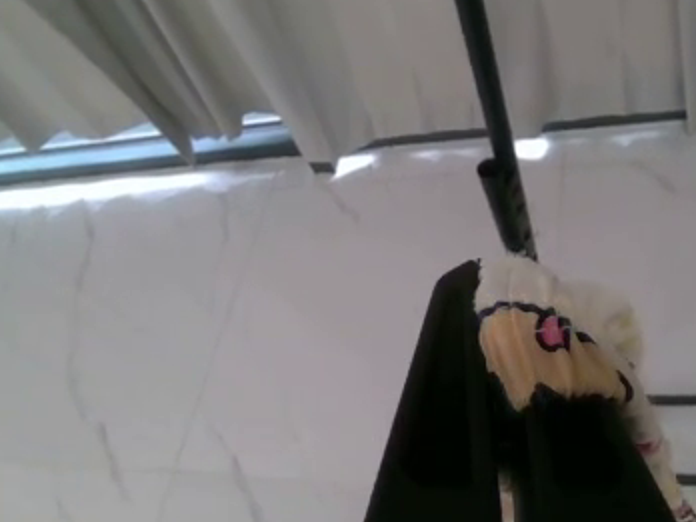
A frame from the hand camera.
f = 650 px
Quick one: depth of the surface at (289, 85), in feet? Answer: 5.2
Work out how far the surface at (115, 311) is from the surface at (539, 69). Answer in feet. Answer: 4.0
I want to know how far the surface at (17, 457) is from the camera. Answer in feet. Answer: 5.3
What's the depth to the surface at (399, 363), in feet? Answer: 4.5
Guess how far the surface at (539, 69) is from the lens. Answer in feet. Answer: 4.8
